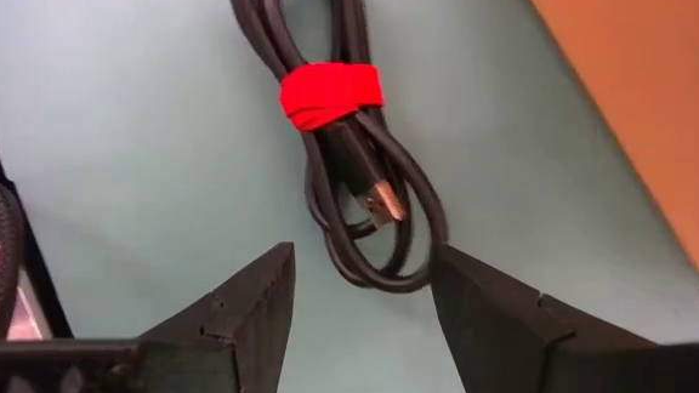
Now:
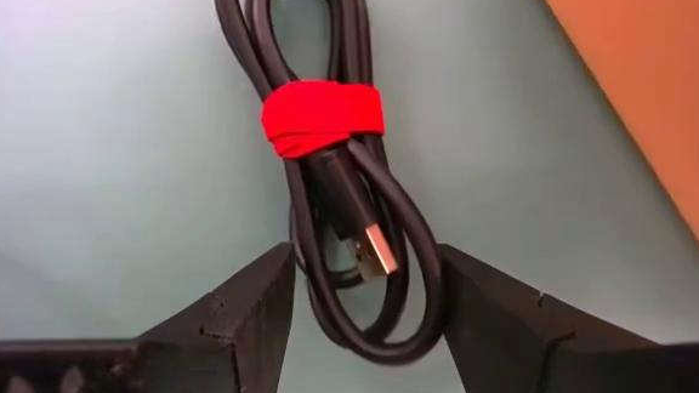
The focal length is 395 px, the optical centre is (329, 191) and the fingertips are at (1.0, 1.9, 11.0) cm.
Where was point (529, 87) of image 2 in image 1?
[510, 68]
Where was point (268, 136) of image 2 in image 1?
[287, 112]
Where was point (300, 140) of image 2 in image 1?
[315, 114]
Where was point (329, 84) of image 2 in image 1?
[337, 65]
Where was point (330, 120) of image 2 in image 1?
[340, 96]
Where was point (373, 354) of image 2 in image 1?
[387, 285]
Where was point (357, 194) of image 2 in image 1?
[367, 157]
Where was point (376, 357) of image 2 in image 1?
[390, 287]
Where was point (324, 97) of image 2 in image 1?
[334, 77]
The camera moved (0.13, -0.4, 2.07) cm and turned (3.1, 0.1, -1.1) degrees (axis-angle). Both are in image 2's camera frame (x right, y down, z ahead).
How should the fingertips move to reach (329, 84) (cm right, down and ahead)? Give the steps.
Same point in image 1: (337, 65)
Lens distortion: small
Without the rotation = (337, 65) rotated by (-3.1, -0.1, 1.1) degrees = (338, 88)
Parallax in x = 338 − 329 = 9 px, too small to triangulate
Depth ≈ 9.8 cm
Right of the camera = (x − centre x) × depth / focal length = (329 − 329) × 9.8 / 395 = 0.0 cm
Down from the camera = (y − centre y) × depth / focal length = (84 − 191) × 9.8 / 395 = -2.7 cm
From the fingertips = (right, down, depth) − fingertips = (0.0, -2.7, 9.8) − (1.0, 1.9, 11.0) = (-1.0, -4.6, -1.2) cm
Is that point where the fingertips would close? no
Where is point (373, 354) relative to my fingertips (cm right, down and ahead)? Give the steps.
Same point in image 1: (387, 285)
Lens distortion: small
Without the rotation = (387, 285) rotated by (-3.1, -0.1, 1.1) degrees = (385, 309)
Parallax in y = 309 − 354 = -45 px
Pixels from centre = 309 − 191 = 118 px
Depth = (focal length × move down − pixels from centre × move ahead) / parallax = (395 × (-0.4) − 118 × 2.07) / (-45) = (-158 − 244.26) / (-45) = -402.26 / (-45) = 8.9 cm
Right of the camera = (x − centre x) × depth / focal length = (373 − 329) × 8.9 / 395 = 1.0 cm
Down from the camera = (y − centre y) × depth / focal length = (354 − 191) × 8.9 / 395 = 3.7 cm
From the fingertips = (right, down, depth) − fingertips = (1.0, 3.7, 8.9) − (1.0, 1.9, 11.0) = (0.0, 1.8, -2.1) cm
Is that point where the fingertips would close? maybe
